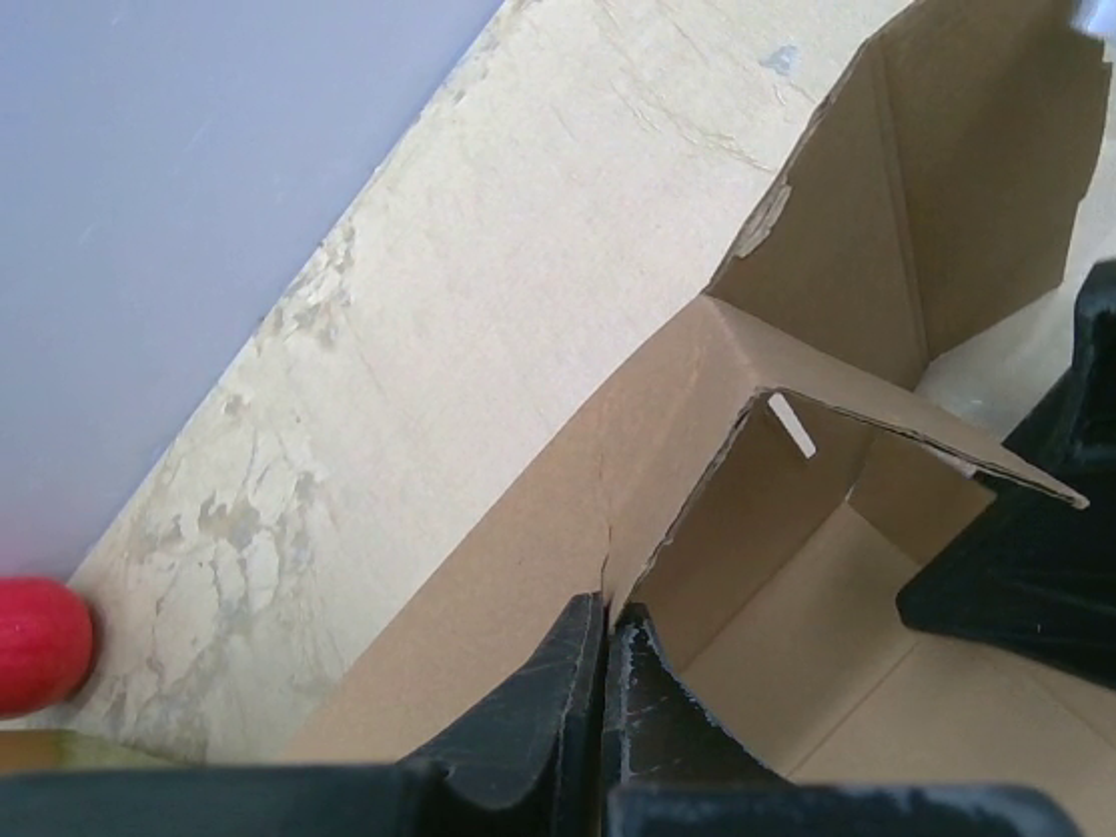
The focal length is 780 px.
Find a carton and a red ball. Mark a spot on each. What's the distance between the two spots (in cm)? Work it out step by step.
Carton: pixel (758, 479), depth ≈ 26.0 cm
Red ball: pixel (47, 631), depth ≈ 40.9 cm
Difference across the image ≈ 36.5 cm
Depth difference = 40.9 − 26.0 = 14.9 cm
Straight-line distance = √(difference across the image² + depth difference²) = √(36.5² + 14.9²) = 39.4 cm
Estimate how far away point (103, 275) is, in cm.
38.6
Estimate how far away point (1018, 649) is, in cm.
20.8
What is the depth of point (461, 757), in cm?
7.6
